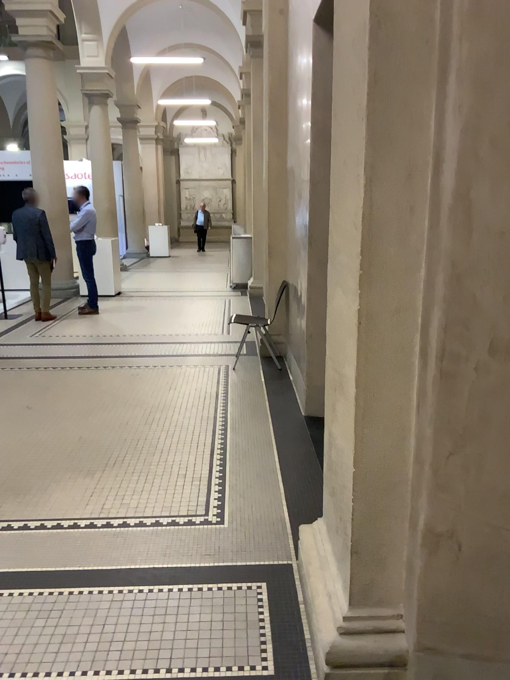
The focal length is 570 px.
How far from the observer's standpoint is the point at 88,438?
3822mm

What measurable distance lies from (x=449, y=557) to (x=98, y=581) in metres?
1.47

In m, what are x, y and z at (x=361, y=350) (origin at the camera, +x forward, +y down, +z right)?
(1.60, 0.04, 0.30)

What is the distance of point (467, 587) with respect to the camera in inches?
64.3

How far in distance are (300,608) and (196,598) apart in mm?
419

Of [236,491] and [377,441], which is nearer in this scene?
[377,441]

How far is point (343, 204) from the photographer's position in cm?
179

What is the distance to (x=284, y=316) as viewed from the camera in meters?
4.82

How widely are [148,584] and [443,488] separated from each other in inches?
53.9

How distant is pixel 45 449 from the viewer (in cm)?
367

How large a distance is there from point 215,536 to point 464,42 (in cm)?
221

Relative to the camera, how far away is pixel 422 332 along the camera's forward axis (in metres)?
1.58

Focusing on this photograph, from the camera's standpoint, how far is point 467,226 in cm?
142

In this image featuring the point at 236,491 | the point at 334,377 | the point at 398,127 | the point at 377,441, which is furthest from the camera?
the point at 236,491

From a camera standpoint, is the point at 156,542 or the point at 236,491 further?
the point at 236,491

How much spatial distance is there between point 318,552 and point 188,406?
7.73 ft

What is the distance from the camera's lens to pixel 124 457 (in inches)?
139

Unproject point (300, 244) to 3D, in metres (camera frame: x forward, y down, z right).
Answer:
(4.29, -0.71, 0.33)

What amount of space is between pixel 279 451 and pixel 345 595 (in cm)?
180

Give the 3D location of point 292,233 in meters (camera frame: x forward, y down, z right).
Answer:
(4.52, -0.83, 0.29)

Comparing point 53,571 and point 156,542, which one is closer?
point 53,571

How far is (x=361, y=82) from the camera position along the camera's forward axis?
148 centimetres

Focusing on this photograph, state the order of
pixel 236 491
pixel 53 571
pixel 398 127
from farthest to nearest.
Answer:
1. pixel 236 491
2. pixel 53 571
3. pixel 398 127
